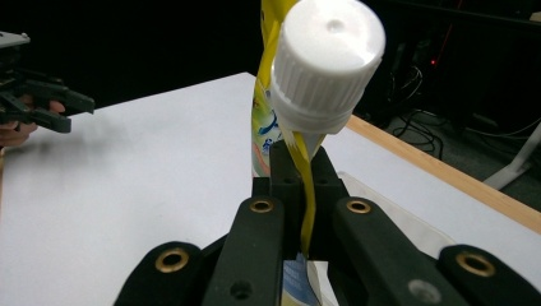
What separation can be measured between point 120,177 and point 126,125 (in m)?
0.153

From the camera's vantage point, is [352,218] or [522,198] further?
[522,198]

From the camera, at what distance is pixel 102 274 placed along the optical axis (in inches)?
10.88

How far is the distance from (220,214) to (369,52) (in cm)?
30.2

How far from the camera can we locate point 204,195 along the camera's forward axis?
362 mm

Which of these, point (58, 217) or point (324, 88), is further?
point (58, 217)

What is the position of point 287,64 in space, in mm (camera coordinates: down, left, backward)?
(-21, -4, -67)

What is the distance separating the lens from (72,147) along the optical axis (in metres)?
0.453

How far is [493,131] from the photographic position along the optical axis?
5.357 feet

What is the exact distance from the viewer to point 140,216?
336mm

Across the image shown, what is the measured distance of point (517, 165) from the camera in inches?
52.39

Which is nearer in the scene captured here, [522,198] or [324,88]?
[324,88]

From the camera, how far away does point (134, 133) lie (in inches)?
19.16

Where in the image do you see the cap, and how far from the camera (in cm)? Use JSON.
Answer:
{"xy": [328, 58], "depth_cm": 6.3}

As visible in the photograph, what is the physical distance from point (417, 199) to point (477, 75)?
4.703 ft

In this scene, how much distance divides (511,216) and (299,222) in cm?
40.3

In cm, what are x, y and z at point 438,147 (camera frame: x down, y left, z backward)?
(-3.1, -95.1, -155.9)

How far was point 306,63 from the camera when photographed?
63mm

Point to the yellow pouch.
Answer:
(271, 128)
